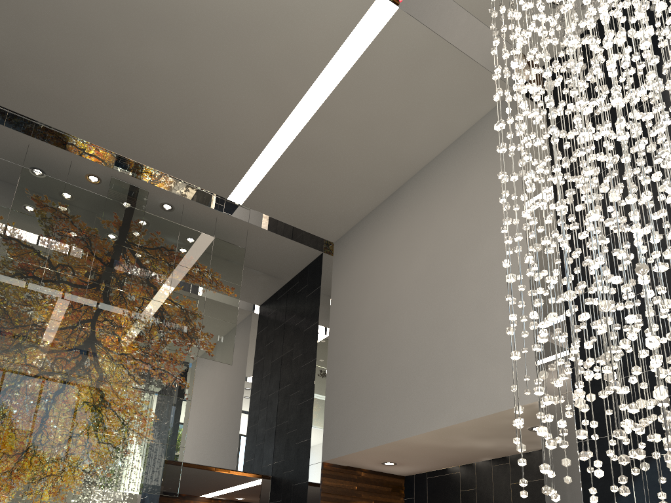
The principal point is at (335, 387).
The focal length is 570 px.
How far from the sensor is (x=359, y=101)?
5633 mm

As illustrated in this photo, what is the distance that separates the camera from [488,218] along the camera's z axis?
5.33 metres

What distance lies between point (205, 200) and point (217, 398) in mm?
2625

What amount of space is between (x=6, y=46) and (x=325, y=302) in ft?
14.3

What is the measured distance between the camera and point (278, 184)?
6.86 meters

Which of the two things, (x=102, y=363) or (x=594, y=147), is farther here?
(x=102, y=363)

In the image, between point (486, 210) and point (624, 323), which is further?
point (486, 210)

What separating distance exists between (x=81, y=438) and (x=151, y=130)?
11.1 ft

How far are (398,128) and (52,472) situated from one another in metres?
5.03

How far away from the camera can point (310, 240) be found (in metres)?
7.94

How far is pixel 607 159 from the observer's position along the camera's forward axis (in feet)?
8.66

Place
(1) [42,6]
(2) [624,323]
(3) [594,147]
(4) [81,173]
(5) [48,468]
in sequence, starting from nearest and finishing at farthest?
(3) [594,147], (2) [624,323], (1) [42,6], (5) [48,468], (4) [81,173]

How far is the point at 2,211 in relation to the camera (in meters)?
6.07

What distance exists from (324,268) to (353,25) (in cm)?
350

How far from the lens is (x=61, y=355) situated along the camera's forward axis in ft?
19.8

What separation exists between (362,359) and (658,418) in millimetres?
4344

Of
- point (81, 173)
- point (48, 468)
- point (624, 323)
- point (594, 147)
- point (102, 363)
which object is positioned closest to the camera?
point (594, 147)

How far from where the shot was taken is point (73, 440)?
19.3 ft

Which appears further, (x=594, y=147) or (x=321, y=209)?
(x=321, y=209)

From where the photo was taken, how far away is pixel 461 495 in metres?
6.61

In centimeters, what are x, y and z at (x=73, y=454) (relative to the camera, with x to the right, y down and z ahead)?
(-271, 70, 584)

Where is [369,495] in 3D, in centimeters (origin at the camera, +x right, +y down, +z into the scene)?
(44, 138, 719)

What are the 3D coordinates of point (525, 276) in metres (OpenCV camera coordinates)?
(1.60, -0.93, 4.77)
